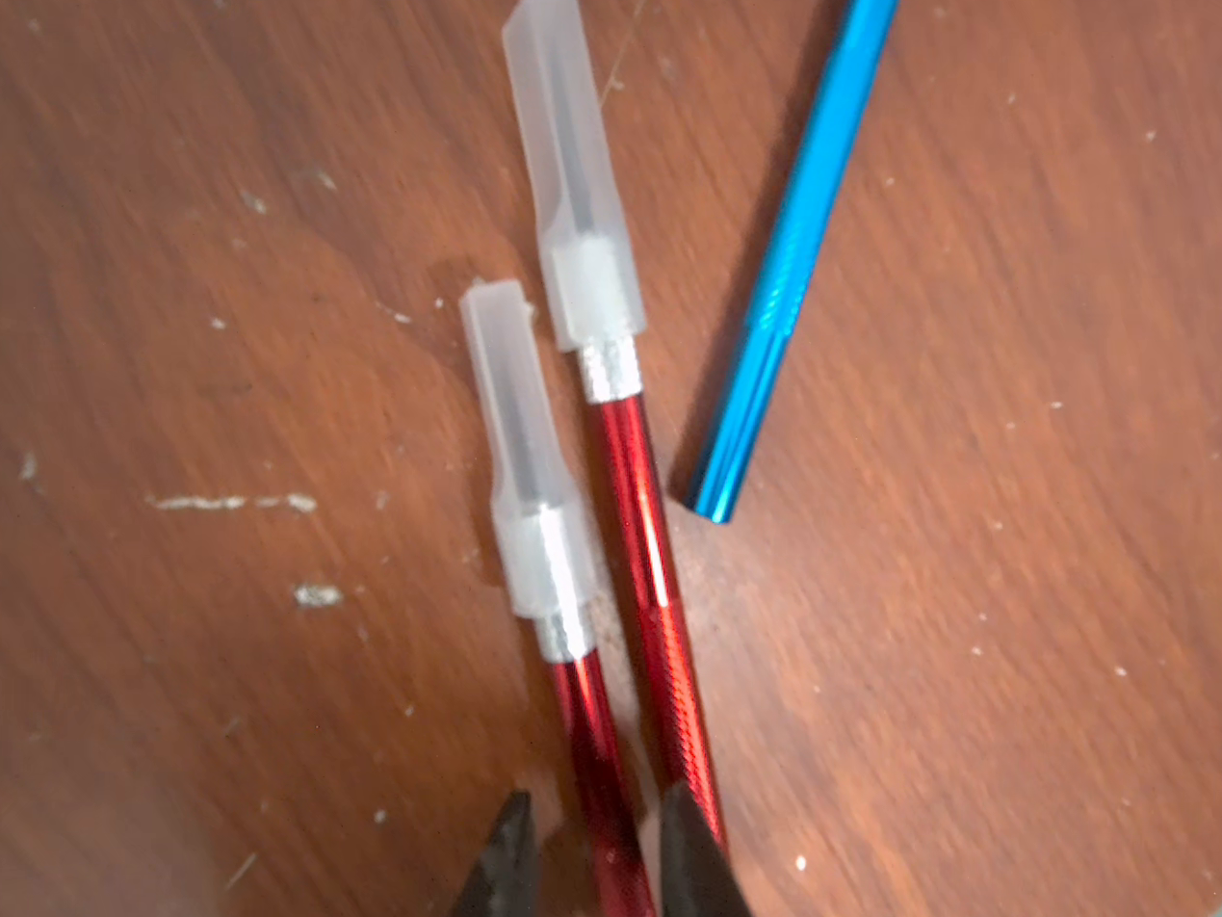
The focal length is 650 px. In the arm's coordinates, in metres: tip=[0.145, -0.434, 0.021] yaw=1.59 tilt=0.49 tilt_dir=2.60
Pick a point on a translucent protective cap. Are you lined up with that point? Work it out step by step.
Translucent protective cap: pixel (595, 301)
Going straight down, the gripper lands at: (604, 811)
Gap right in the image: about -0.001 m
Gap up in the image: about 0.068 m
Image right, in the arm's axes = (cos(yaw), sin(yaw)) = (cos(1.59), sin(1.59)) = (-0.019, 1.000)
Image up, in the arm's axes = (-sin(yaw), cos(yaw)) = (-1.000, -0.019)
Move = gap right * image right + gap up * image up = -0.001 * (-0.019, 1.000) + 0.068 * (-1.000, -0.019) = (-0.068, -0.002) m
Target = tip + move = (0.145, -0.434) + (-0.068, -0.002) = (0.077, -0.436) m
Distance to move = sqrt((-0.068)^2 + (-0.002)^2) = 0.068 m
Lined up (within 0.02 m)? 0.068 >= 0.02, so no
